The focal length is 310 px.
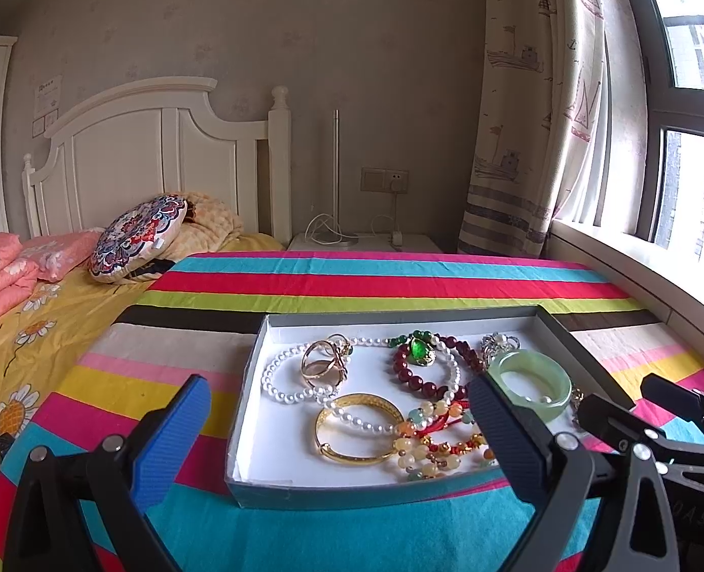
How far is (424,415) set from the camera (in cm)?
19.5

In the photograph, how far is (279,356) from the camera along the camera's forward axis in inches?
10.35

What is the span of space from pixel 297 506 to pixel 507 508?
12.6cm

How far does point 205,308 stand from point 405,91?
1.046 metres

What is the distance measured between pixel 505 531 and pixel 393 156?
1146 mm

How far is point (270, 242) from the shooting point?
106.1 cm

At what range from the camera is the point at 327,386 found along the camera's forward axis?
22.6 centimetres

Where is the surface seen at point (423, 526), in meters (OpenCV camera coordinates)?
(0.042, 0.134, 0.134)

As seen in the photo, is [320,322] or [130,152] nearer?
[320,322]

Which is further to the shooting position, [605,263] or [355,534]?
[605,263]

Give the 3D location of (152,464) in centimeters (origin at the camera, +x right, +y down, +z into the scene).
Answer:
(-5.3, 4.8, 6.2)

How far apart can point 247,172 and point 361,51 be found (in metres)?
0.626

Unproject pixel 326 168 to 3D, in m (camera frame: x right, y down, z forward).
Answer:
(-0.090, -0.428, 1.090)

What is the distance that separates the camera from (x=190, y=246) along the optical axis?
844 mm

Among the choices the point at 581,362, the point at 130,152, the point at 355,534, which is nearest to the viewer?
the point at 355,534

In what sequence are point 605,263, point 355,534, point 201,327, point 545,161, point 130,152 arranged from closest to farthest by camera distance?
point 355,534, point 201,327, point 605,263, point 545,161, point 130,152

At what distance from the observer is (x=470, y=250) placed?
91.9cm

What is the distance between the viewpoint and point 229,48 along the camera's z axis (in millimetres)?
872

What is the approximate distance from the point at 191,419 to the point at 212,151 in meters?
1.164

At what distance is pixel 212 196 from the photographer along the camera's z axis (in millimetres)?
1076

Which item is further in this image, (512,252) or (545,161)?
(512,252)

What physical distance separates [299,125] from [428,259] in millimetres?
797

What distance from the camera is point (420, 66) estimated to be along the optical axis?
36.93 inches
